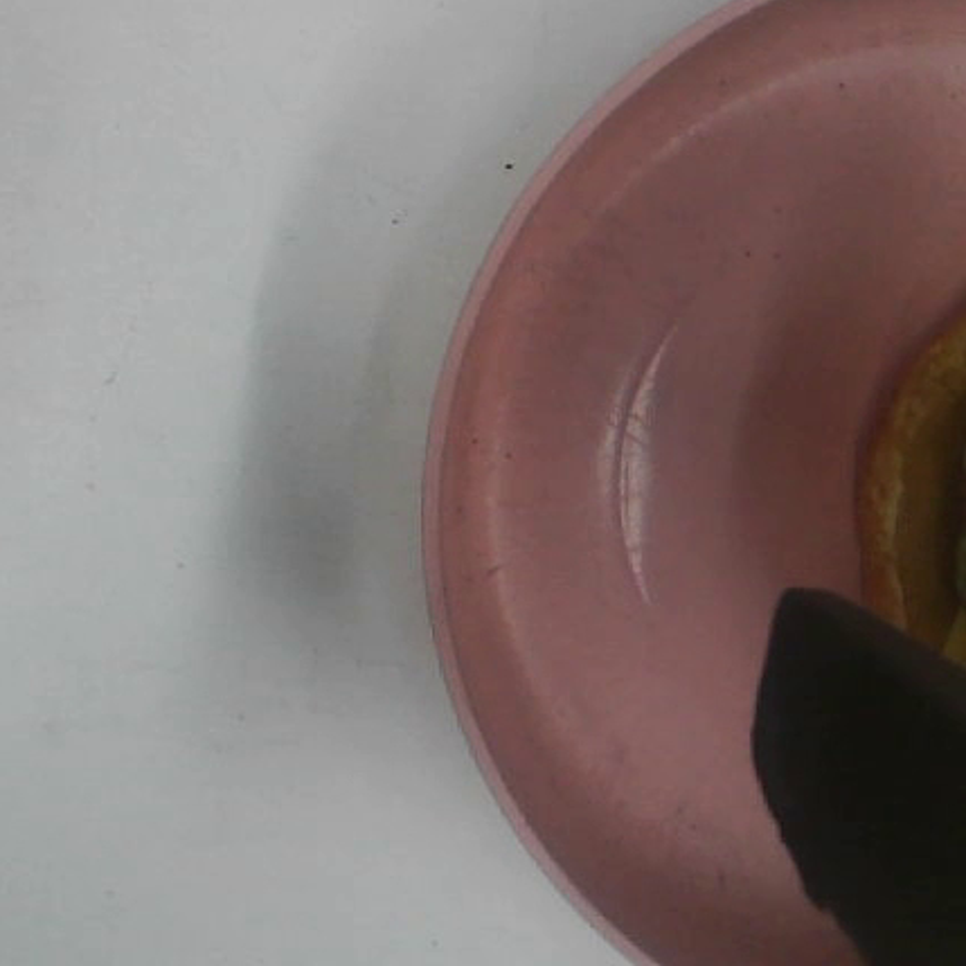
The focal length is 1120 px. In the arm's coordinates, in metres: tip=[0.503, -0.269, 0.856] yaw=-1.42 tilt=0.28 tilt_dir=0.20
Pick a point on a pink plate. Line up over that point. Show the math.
Pink plate: pixel (714, 278)
Spot straight below the gripper: (314, 488)
Offset right in the image ≈ 0.080 m
Offset up in the image ≈ 0.043 m
Image right, in the arm's axes = (cos(yaw), sin(yaw)) = (cos(-1.42), sin(-1.42)) = (0.150, -0.989)
Image up, in the arm's axes = (-sin(yaw), cos(yaw)) = (0.989, 0.150)
Move = offset right * image right + offset up * image up = 0.080 * (0.150, -0.989) + 0.043 * (0.989, 0.150) = (0.055, -0.073) m
Target = tip + move = (0.503, -0.269) + (0.055, -0.073) = (0.558, -0.342) m
Distance to move = sqrt(0.055^2 + (-0.073)^2) = 0.091 m
Already lined up (within 0.02 m)? 0.091 >= 0.02, so no
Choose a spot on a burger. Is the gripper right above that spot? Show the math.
Burger: pixel (944, 483)
Spot straight below the gripper: (314, 488)
Offset right in the image ≈ 0.111 m
Offset up in the image ≈ 0.007 m
Image right, in the arm's axes = (cos(yaw), sin(yaw)) = (cos(-1.42), sin(-1.42)) = (0.150, -0.989)
Image up, in the arm's axes = (-sin(yaw), cos(yaw)) = (0.989, 0.150)
Move = offset right * image right + offset up * image up = 0.111 * (0.150, -0.989) + 0.007 * (0.989, 0.150) = (0.024, -0.109) m
Target = tip + move = (0.503, -0.269) + (0.024, -0.109) = (0.527, -0.378) m
Distance to move = sqrt(0.024^2 + (-0.109)^2) = 0.112 m
Lined up (within 0.02 m)? 0.112 >= 0.02, so no
